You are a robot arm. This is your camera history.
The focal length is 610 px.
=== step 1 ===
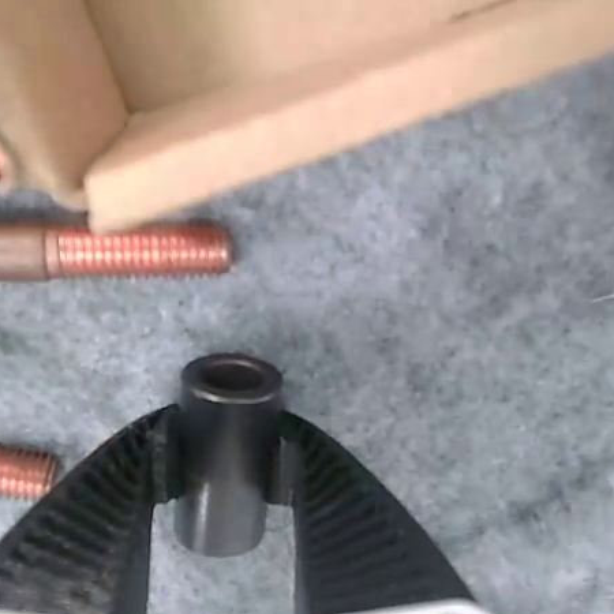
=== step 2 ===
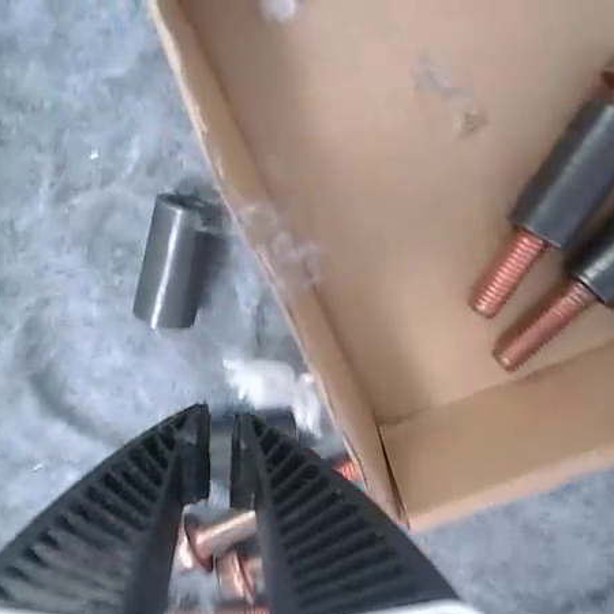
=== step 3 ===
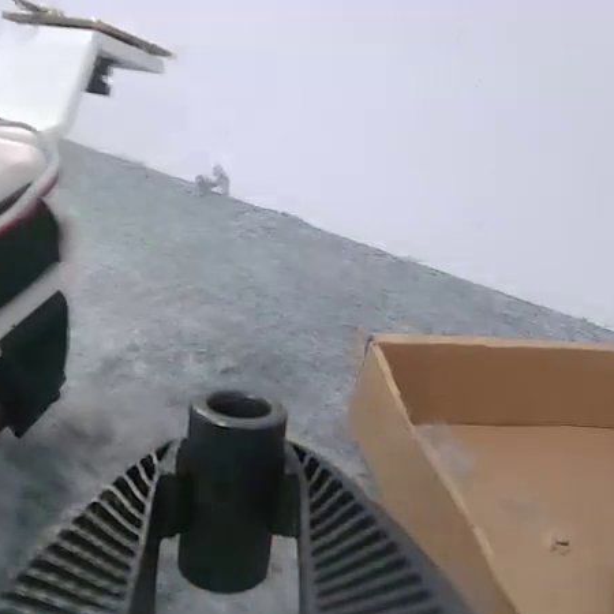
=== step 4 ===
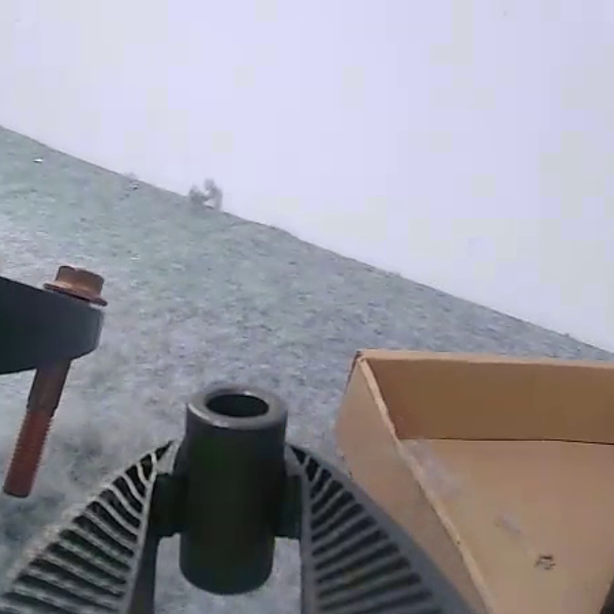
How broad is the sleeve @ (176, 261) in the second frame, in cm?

1.9cm.

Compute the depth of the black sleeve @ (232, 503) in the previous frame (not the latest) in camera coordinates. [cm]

11.1cm.

